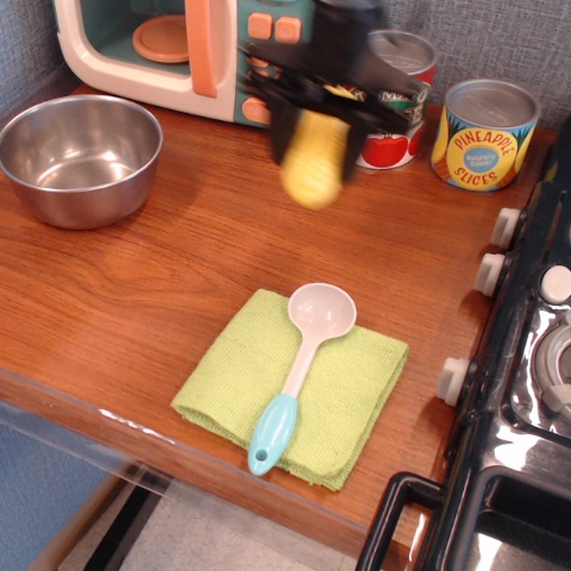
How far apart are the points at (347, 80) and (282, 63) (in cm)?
3.8
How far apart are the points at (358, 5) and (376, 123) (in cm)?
6.5
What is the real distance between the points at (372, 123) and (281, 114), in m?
0.05
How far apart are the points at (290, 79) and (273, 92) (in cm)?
1.2
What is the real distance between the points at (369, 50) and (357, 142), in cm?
4.8
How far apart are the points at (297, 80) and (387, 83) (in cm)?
5.5
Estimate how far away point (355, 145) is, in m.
0.40
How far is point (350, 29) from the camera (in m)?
0.36
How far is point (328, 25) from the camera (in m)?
0.36
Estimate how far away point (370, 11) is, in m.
0.35
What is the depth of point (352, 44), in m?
0.36
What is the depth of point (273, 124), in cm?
41.6
